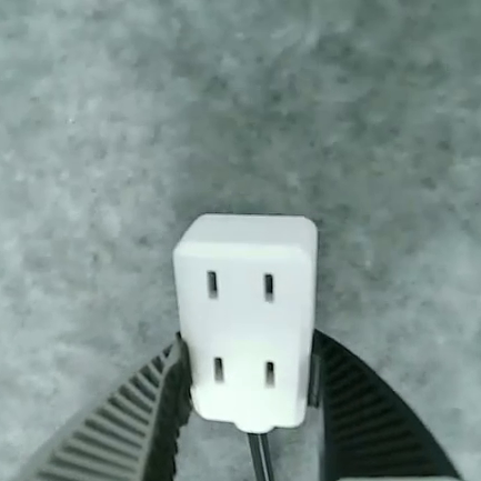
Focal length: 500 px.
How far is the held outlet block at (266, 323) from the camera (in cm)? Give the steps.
True size ≈ 3.0 cm
Edge pixels: (179, 322), (314, 325)
Size in pixels = √((314 − 179)² + (325 − 322)²) = 135 px
Depth = focal length × true size / size in pixels = 500 × 3.0 / 135 = 11.1 cm
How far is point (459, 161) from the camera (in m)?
0.11
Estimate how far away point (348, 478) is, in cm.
7.7
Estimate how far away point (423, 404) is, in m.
0.15
